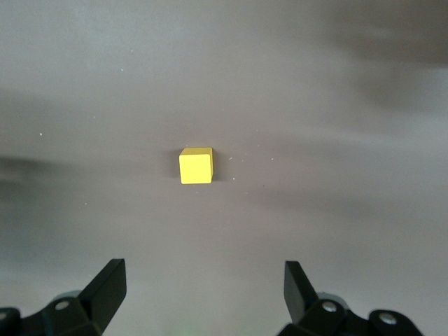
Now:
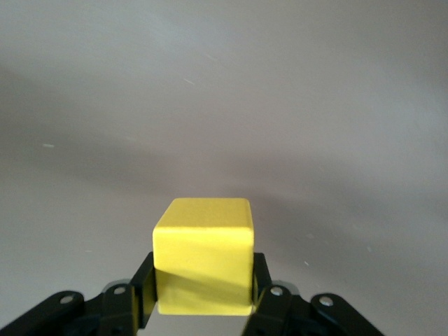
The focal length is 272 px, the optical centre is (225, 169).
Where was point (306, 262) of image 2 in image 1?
[234, 180]
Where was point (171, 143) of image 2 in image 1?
[123, 116]
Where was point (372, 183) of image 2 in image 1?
[261, 114]
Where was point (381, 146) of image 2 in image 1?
[259, 89]
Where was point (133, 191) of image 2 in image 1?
[107, 154]
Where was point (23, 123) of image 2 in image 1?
[24, 123]
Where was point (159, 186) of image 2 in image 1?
[123, 147]
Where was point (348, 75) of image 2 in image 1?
[224, 46]
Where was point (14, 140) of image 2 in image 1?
[20, 136]
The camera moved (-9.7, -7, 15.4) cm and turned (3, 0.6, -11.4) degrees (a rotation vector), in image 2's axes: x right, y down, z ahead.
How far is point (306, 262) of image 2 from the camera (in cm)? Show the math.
In image 1: (234, 180)
Lens distortion: small
With the camera's turn undone = (234, 180) rotated by (-3, -0.6, 11.4) degrees = (227, 195)
Parallax in x = 227 - 306 = -79 px
Pixels from centre = 227 - 225 = 2 px
Depth = (focal length · move right - pixels from centre · move ahead) / parallax = (272 · (-9.7) - 2 · 15.4) / (-79) = (-2638.4 - 30.8) / (-79) = -2669.2 / (-79) = 33.8 cm
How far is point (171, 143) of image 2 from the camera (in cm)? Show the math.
In image 1: (123, 116)
Lens distortion: small
With the camera's turn undone = (123, 116) rotated by (-3, -0.6, 11.4) degrees = (132, 111)
Parallax in x = 132 - 171 = -39 px
Pixels from centre = 132 - 225 = -93 px
Depth = (focal length · move right - pixels from centre · move ahead) / parallax = (272 · (-9.7) - (-93) · 15.4) / (-39) = (-2638.4 - (-1432.2)) / (-39) = -1206.2 / (-39) = 30.9 cm
